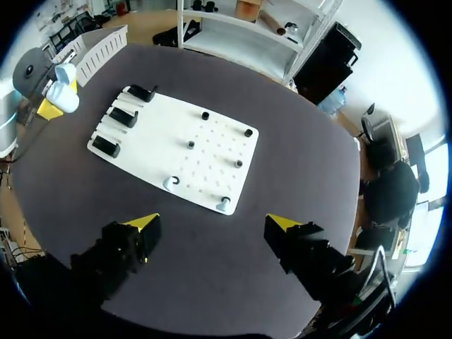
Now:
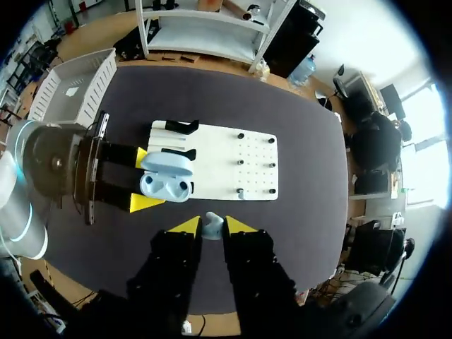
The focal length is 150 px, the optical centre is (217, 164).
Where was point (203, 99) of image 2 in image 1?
[183, 76]
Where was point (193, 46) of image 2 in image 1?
[227, 54]
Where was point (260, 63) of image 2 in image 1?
[289, 84]
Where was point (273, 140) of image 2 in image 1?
[251, 133]
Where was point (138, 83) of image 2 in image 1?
[135, 56]
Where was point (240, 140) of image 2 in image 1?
[203, 122]
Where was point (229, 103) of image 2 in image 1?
[211, 84]
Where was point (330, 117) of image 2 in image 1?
[347, 140]
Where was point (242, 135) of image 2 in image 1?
[207, 115]
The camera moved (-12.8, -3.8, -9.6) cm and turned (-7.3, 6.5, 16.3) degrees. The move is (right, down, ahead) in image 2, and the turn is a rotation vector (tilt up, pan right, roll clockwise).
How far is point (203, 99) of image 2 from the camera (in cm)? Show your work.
Same point in image 1: (183, 76)
Lens distortion: too large to triangulate
Depth by eye ≈ 34.2 cm
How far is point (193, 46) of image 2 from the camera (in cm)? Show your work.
Same point in image 1: (227, 54)
Lens distortion: too large to triangulate
Depth by eye ≈ 110.3 cm
